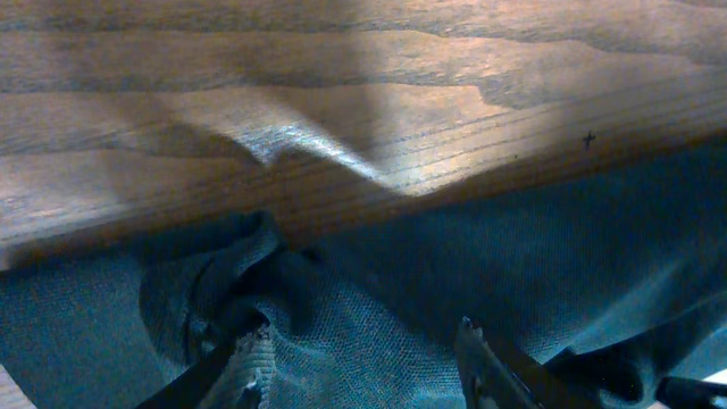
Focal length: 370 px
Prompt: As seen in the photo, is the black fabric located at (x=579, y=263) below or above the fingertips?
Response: In the photo, the black fabric located at (x=579, y=263) is above the fingertips.

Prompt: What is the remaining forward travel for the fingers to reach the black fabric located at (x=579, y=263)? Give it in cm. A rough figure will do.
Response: About 3 centimeters along the axis.

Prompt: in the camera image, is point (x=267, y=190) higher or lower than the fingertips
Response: Point (x=267, y=190) is higher in the camera image.

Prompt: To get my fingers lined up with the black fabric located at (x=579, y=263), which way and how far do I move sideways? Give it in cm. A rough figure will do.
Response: Close to 7 centimeters to the right.

